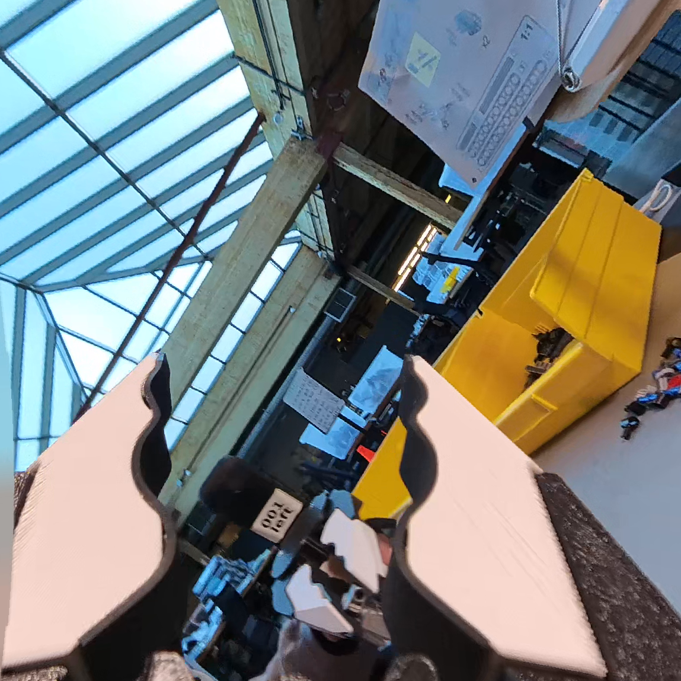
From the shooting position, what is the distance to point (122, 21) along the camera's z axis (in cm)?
463.4

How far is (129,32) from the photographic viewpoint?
4.744 metres

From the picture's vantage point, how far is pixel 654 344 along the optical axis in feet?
1.321

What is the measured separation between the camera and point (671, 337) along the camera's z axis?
366 millimetres

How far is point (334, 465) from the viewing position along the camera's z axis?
4160 mm

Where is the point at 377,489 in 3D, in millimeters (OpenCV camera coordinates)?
(54, 241, 729)

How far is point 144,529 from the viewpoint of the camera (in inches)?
2.81

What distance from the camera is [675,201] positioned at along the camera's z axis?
598mm

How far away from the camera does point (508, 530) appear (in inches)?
3.10

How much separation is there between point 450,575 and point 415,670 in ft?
0.054

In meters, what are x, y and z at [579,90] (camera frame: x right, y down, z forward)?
(0.139, -0.142, 0.330)

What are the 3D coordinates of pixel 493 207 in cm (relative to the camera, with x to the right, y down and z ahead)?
(106.9, -90.1, 380.4)

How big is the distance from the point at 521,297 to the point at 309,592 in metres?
0.529

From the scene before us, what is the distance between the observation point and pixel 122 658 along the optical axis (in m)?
0.057

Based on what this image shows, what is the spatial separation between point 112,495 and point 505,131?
35.0cm
